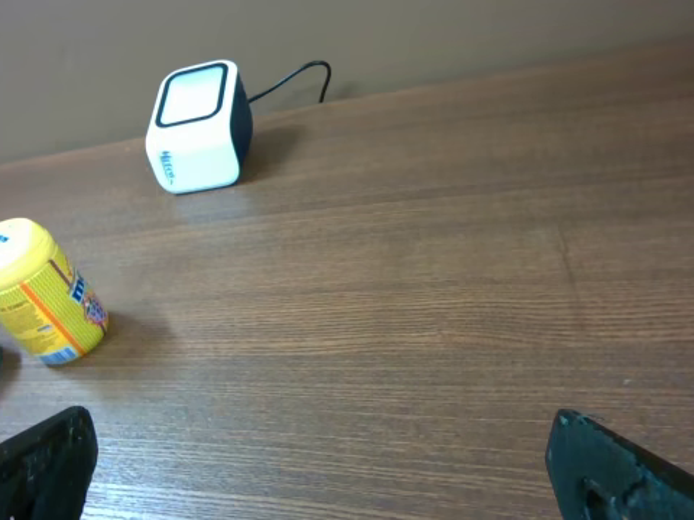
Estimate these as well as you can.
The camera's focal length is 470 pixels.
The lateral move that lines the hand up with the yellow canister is 18.2 cm to the left.
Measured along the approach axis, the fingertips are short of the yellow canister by 17.4 cm.
